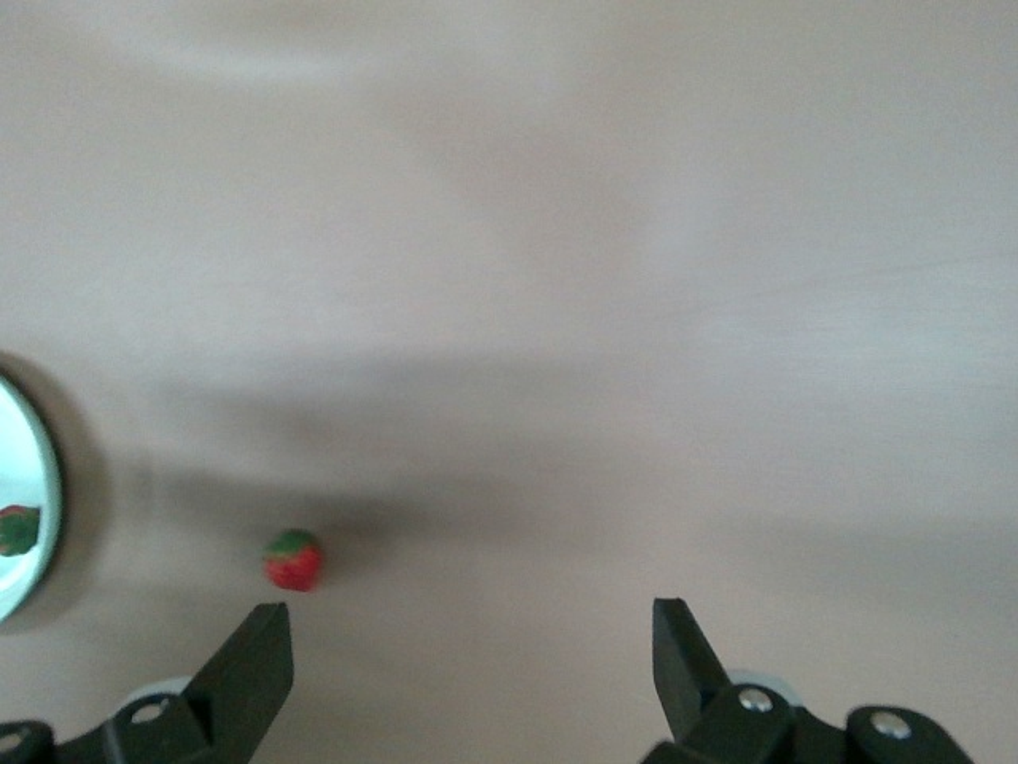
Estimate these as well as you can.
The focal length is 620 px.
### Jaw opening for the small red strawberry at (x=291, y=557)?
3.2cm.

